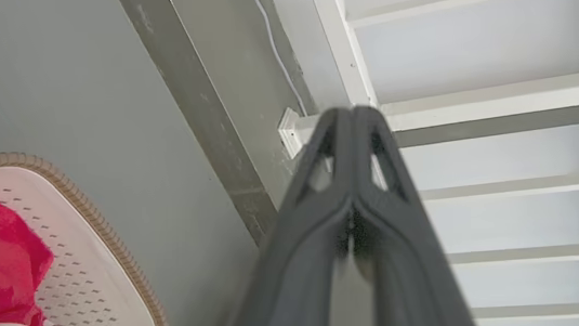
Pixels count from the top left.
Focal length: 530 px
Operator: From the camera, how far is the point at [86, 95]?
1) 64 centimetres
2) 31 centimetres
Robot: 1
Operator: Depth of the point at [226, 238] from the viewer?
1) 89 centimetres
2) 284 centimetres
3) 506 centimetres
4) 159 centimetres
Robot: 1
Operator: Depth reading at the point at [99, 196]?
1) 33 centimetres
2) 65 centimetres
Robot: 2
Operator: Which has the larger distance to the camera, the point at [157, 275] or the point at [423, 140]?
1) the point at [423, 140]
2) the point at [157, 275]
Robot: 1
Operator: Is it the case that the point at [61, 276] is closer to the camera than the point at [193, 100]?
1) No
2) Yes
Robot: 2
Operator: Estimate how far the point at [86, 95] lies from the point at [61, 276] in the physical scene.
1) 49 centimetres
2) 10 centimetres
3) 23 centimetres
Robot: 3
